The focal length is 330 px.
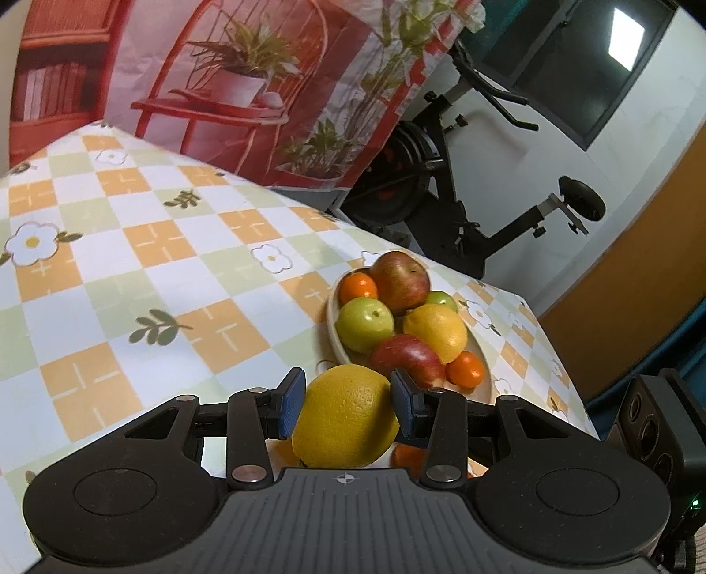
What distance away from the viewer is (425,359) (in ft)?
0.77

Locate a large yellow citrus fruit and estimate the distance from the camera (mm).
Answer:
[347,420], 143 mm

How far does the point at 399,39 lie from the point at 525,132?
74.9cm

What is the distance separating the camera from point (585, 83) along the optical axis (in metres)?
0.99

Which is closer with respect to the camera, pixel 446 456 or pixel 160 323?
pixel 446 456

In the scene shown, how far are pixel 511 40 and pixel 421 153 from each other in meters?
0.96

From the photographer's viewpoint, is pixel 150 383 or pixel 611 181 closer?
pixel 150 383

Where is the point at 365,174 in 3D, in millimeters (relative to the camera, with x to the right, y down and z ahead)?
(87, -550, 1392)

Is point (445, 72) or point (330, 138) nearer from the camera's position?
point (330, 138)

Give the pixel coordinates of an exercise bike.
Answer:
(446, 194)

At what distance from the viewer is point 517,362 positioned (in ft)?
1.46

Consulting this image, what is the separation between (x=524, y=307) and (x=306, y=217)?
0.51 metres

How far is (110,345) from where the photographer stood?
0.587 ft

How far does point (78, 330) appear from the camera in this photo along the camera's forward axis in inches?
6.67

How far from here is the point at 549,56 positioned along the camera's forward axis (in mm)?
1060

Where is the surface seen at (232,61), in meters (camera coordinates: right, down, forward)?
(-0.256, -0.535, 0.572)

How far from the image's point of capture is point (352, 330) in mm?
266

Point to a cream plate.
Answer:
[333, 327]

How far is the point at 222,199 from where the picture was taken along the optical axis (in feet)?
1.17

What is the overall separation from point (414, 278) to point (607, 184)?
53.21 inches
